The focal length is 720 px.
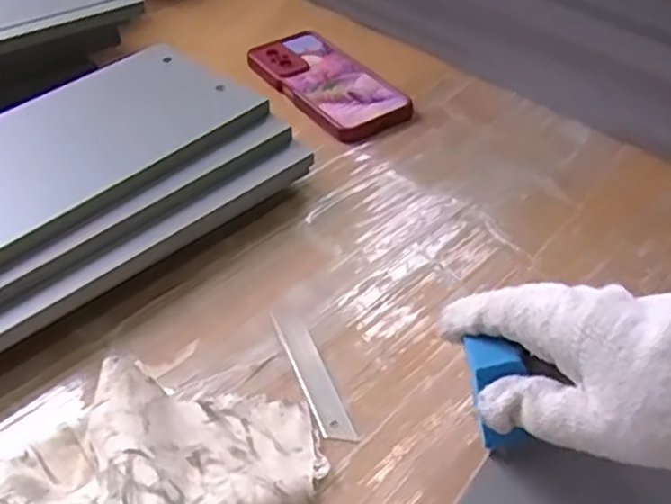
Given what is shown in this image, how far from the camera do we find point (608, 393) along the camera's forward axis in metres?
0.290

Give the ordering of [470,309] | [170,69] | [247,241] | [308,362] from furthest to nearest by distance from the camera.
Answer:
[170,69]
[247,241]
[308,362]
[470,309]

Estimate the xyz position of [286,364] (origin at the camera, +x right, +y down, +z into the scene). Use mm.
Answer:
(-30, 69, 438)

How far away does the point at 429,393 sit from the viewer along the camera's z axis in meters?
0.420

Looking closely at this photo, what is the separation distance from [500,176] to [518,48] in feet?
0.464

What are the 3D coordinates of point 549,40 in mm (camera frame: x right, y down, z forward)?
(184, -182, 616)

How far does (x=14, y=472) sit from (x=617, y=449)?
28.3 centimetres

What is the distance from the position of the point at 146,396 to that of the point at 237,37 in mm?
454

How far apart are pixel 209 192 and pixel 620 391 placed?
359 mm

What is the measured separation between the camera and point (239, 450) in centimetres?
38.5

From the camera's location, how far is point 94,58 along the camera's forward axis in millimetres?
682

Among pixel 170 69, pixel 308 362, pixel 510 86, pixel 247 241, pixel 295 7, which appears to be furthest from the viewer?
pixel 295 7

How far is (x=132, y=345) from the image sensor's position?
1.458 feet

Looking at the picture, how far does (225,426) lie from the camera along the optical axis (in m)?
0.400

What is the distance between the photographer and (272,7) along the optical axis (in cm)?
79.4

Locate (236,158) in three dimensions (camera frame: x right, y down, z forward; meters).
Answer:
(-0.077, -0.072, 0.555)

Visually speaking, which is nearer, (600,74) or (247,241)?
(247,241)

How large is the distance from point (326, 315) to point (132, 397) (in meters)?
0.137

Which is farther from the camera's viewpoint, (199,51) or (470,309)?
(199,51)

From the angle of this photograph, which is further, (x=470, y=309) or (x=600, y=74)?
(x=600, y=74)

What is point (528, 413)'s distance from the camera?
311 mm

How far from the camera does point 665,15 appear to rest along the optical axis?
0.524 metres

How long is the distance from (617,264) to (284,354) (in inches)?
9.48
